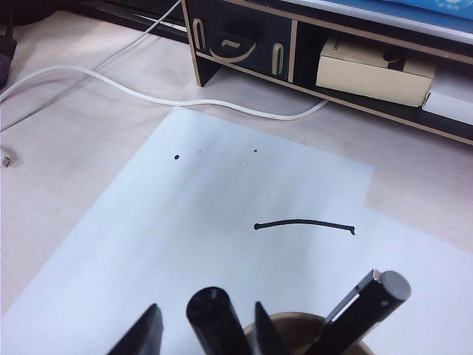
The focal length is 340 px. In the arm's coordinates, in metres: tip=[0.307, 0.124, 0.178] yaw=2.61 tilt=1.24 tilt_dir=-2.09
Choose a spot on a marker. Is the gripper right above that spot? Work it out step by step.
Marker: pixel (215, 322)
Where the gripper would land: (215, 324)
Error right in the picture ≈ -0.001 m
Error up in the picture ≈ 0.001 m
Picture right, in the arm's axes = (cos(yaw), sin(yaw)) = (cos(2.61), sin(2.61)) = (-0.862, 0.507)
Picture up, in the arm's axes = (-sin(yaw), cos(yaw)) = (-0.507, -0.862)
Move = error right * picture right + error up * picture up = -0.001 * (-0.862, 0.507) + 0.001 * (-0.507, -0.862) = (0.000, -0.001) m
Target = tip + move = (0.307, 0.124) + (0.000, -0.001) = (0.307, 0.123) m
Length of the move = sqrt(0.000^2 + (-0.001)^2) = 0.001 m
Lined up (within 0.02 m)? 0.001 < 0.02, so yes
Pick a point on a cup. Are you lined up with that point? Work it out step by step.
Cup: pixel (295, 325)
Where the gripper would land: (215, 324)
Error right in the picture ≈ 0.030 m
Error up in the picture ≈ 0.013 m
Picture right, in the arm's axes = (cos(yaw), sin(yaw)) = (cos(2.61), sin(2.61)) = (-0.862, 0.507)
Picture up, in the arm's axes = (-sin(yaw), cos(yaw)) = (-0.507, -0.862)
Move = error right * picture right + error up * picture up = 0.030 * (-0.862, 0.507) + 0.013 * (-0.507, -0.862) = (-0.032, 0.004) m
Target = tip + move = (0.307, 0.124) + (-0.032, 0.004) = (0.275, 0.128) m
Length of the move = sqrt((-0.032)^2 + 0.004^2) = 0.032 m
Lined up (within 0.02 m)? 0.032 >= 0.02, so no
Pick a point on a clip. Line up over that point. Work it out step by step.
Clip: pixel (362, 286)
Where the gripper would land: (215, 324)
Error right in the picture ≈ 0.051 m
Error up in the picture ≈ 0.015 m
Picture right, in the arm's axes = (cos(yaw), sin(yaw)) = (cos(2.61), sin(2.61)) = (-0.862, 0.507)
Picture up, in the arm's axes = (-sin(yaw), cos(yaw)) = (-0.507, -0.862)
Move = error right * picture right + error up * picture up = 0.051 * (-0.862, 0.507) + 0.015 * (-0.507, -0.862) = (-0.052, 0.013) m
Target = tip + move = (0.307, 0.124) + (-0.052, 0.013) = (0.255, 0.137) m
Length of the move = sqrt((-0.052)^2 + 0.013^2) = 0.054 m
Lined up before moving (within 0.02 m)? 0.054 >= 0.02, so no
